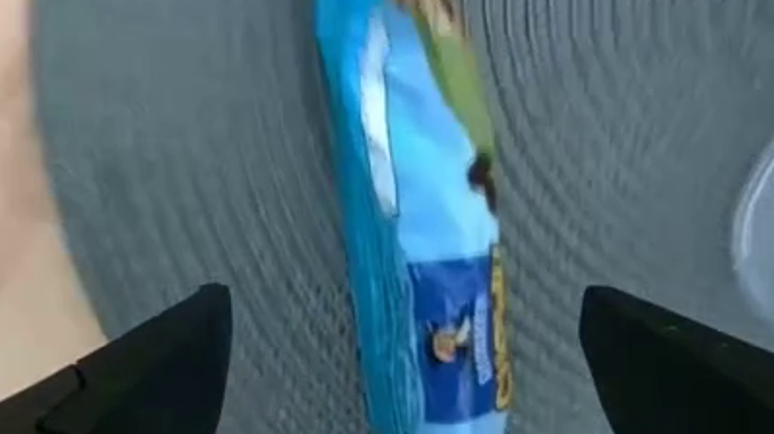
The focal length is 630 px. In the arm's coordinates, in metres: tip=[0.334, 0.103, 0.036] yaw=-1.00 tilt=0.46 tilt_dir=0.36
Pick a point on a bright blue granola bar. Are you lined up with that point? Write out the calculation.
Bright blue granola bar: at (421, 200)
Going straight down, the gripper lands at: (400, 307)
Error right in the picture ≈ 0.004 m
Error up in the picture ≈ 0.020 m
Picture right, in the arm's axes = (cos(yaw), sin(yaw)) = (cos(-1.00), sin(-1.00)) = (0.540, -0.841)
Picture up, in the arm's axes = (-sin(yaw), cos(yaw)) = (0.841, 0.540)
Move = error right × picture right + error up × picture up = 0.004 × (0.540, -0.841) + 0.020 × (0.841, 0.540) = (0.019, 0.007) m
New position = tip + move = (0.334, 0.103) + (0.019, 0.007) = (0.353, 0.110) m
Distance to move = √(0.019² + 0.007²) = 0.02025 m
Lined up (within 0.02 m)? 0.02025 ≥ 0.02, so no
